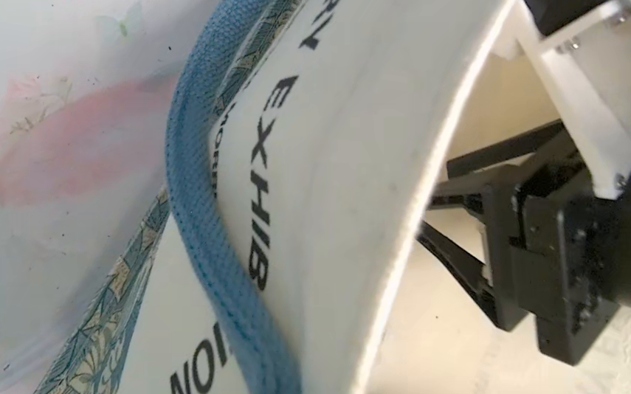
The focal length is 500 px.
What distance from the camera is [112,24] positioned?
0.409 metres

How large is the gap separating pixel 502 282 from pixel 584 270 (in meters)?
0.027

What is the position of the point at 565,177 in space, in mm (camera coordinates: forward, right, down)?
(185, 91, -7)

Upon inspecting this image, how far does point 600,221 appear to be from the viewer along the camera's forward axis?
17.8 centimetres

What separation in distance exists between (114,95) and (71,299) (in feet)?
0.488

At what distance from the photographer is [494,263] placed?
7.54 inches

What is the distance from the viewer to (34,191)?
1.207 feet

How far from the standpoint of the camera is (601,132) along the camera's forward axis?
6.68 inches

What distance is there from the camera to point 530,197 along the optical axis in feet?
0.589

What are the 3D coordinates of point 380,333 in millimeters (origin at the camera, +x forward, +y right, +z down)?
(72, 9, 18)

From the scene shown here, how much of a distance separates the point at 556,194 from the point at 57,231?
0.328 metres

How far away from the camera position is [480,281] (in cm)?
20.4

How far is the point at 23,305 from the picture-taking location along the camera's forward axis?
34.4 centimetres

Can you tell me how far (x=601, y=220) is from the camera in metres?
0.178

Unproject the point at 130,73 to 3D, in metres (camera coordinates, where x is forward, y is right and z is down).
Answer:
(0.395, -0.153, -0.095)
